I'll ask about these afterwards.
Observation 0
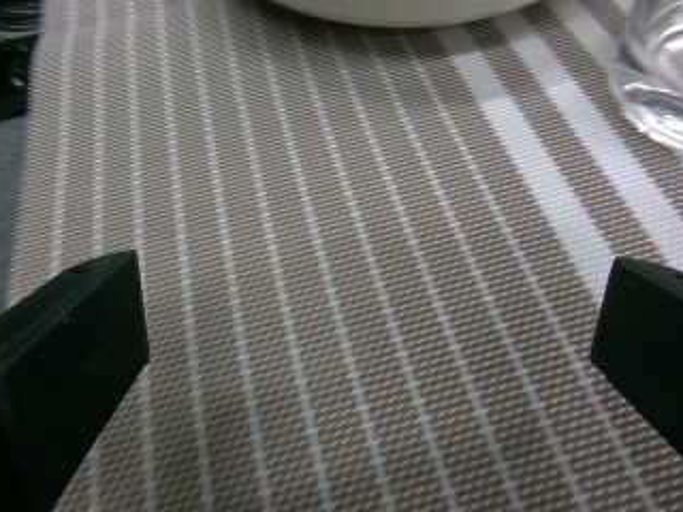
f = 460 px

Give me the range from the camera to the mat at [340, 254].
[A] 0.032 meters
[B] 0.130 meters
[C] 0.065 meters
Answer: B
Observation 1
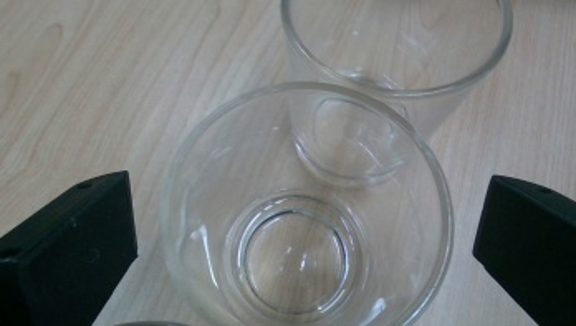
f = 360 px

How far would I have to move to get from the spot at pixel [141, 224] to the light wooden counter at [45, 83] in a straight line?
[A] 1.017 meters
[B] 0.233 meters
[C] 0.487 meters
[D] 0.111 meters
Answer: D
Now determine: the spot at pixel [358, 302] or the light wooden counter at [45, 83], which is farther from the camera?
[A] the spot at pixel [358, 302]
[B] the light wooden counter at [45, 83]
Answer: B
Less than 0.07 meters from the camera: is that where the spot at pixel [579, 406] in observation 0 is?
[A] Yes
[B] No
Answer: B
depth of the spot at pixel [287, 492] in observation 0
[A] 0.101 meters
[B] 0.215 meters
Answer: A
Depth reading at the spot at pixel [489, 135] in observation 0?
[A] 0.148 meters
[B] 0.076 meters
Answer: A
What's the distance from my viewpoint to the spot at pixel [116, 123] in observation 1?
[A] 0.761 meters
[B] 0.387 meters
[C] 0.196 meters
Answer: C
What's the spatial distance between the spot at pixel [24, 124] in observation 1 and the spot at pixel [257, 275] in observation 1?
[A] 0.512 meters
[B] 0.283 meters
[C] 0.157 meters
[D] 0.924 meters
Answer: C
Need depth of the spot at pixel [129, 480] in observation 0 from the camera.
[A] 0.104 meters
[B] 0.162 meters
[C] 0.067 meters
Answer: A
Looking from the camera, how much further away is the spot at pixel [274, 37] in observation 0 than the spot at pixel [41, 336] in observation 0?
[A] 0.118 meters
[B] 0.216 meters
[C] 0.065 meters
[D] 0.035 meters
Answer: A
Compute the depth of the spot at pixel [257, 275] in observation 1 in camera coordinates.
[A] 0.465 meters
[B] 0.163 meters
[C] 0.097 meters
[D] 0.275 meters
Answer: B
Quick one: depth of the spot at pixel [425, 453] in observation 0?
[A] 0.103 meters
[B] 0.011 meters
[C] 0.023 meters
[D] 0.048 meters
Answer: A
